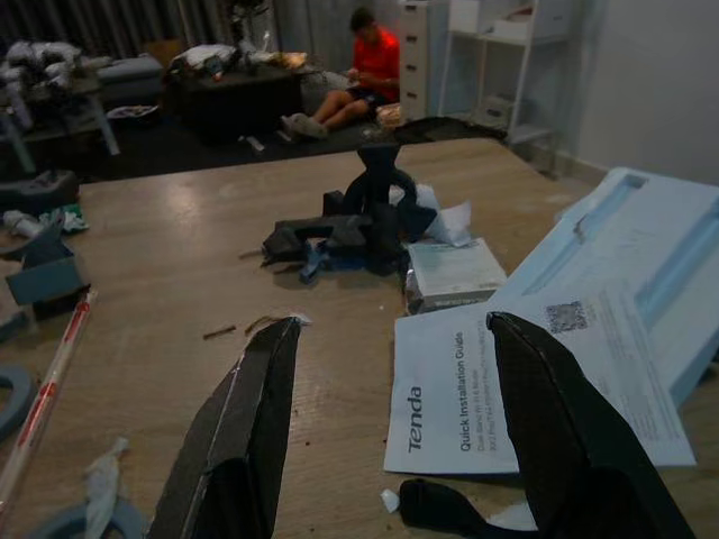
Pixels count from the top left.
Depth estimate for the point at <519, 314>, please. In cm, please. About 26.6cm
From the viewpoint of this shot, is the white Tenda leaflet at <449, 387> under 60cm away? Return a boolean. True
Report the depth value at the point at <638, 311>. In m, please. About 0.237m
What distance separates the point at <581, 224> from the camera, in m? About 0.289m
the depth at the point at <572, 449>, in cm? About 7.2cm
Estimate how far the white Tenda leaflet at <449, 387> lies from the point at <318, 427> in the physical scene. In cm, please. About 7.9cm
